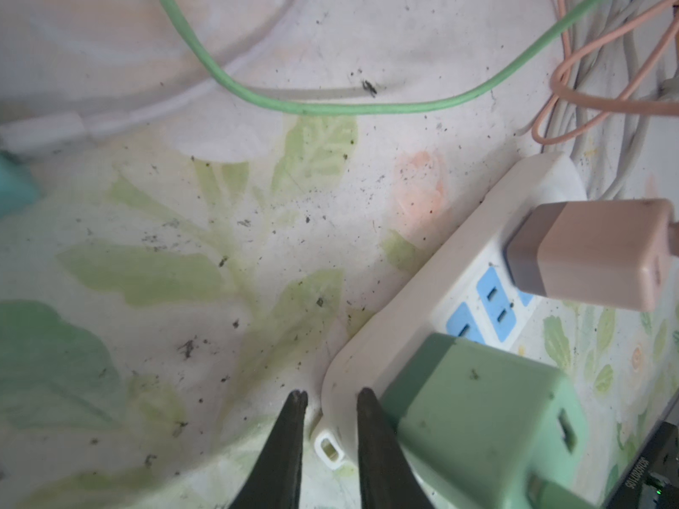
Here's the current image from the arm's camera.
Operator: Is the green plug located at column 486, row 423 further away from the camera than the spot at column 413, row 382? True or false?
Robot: false
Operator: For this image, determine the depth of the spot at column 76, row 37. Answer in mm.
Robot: 82
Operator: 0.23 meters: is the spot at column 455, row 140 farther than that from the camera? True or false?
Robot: false
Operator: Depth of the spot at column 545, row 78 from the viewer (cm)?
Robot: 20.9
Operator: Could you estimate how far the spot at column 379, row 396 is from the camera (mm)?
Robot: 102
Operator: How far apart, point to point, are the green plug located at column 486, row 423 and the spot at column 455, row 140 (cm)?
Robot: 13.7
